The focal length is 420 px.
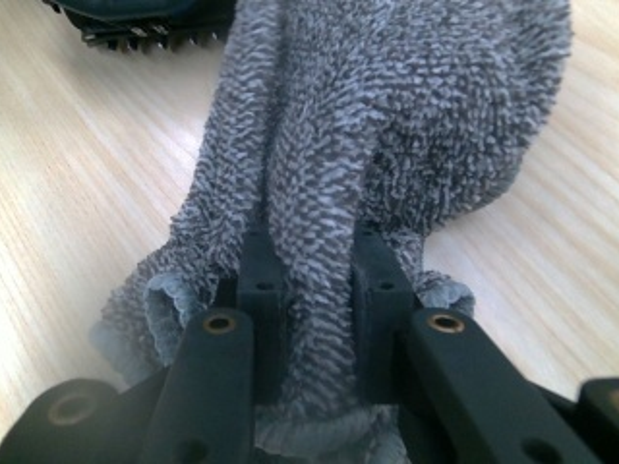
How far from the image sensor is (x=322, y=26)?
0.09 m

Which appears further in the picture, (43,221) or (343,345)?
(43,221)

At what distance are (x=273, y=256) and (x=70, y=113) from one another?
0.11m

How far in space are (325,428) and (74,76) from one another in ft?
0.47

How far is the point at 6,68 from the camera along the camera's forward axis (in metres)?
0.15

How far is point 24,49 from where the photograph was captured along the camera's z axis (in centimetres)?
14.8

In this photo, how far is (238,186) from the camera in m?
0.09

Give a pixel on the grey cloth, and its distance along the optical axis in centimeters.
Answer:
(366, 124), 8.0 centimeters

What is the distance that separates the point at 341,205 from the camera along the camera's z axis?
0.262ft

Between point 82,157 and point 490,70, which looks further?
point 82,157

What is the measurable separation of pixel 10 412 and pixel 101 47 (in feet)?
0.41

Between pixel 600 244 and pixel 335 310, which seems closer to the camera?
pixel 335 310

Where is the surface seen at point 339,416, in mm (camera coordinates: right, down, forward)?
(6, 35, 81)

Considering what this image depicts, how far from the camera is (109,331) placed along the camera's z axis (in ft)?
0.32

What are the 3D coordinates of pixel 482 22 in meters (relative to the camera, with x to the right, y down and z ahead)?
(0.035, -0.042, 0.088)

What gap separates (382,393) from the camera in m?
0.08

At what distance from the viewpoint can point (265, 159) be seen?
0.09 metres

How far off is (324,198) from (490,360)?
3.8 cm
